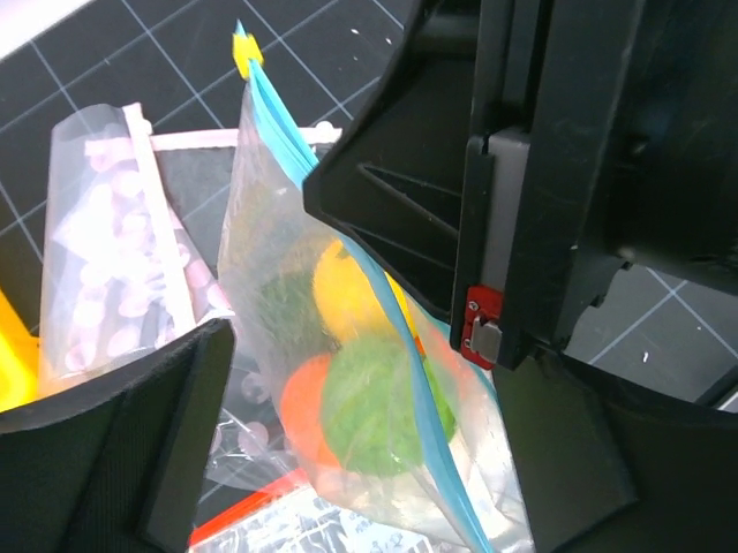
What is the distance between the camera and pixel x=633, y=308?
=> About 36.8 cm from the camera.
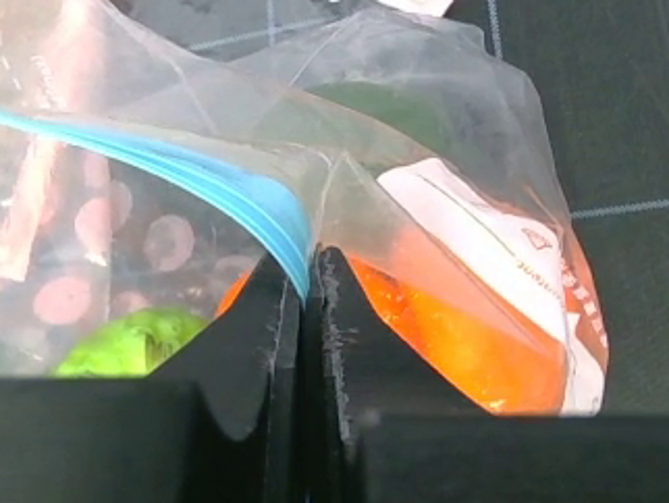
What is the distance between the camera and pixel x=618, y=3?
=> About 33.5 cm from the camera.
